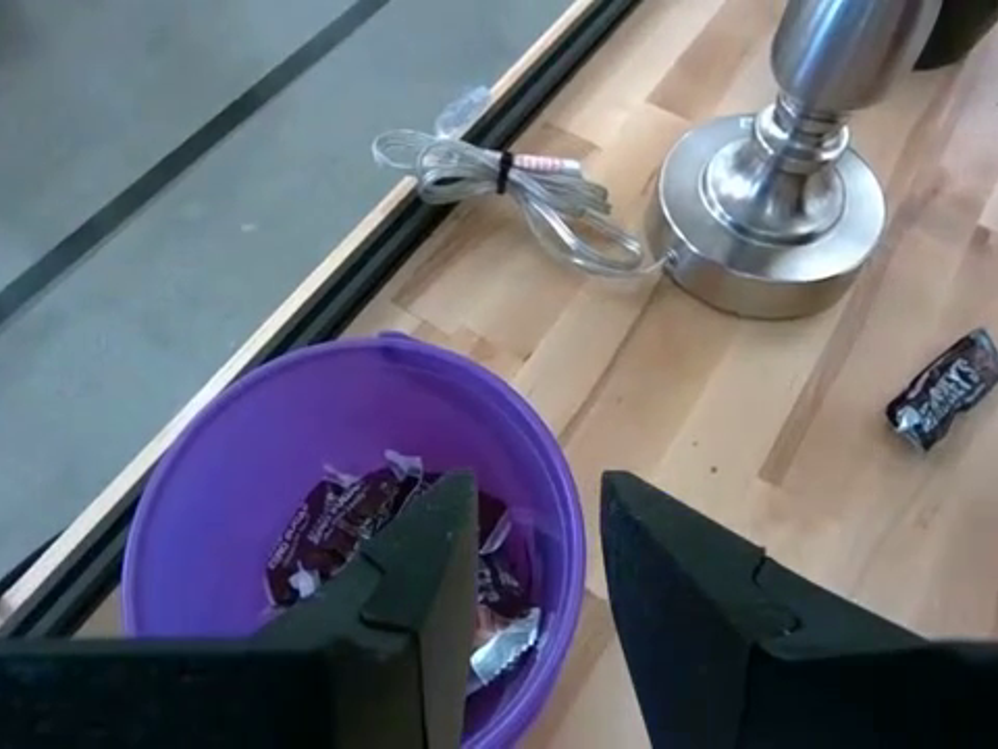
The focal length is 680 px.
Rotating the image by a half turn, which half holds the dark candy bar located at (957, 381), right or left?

left

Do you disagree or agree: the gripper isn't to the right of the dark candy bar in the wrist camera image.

agree

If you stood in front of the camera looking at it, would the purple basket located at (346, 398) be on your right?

yes

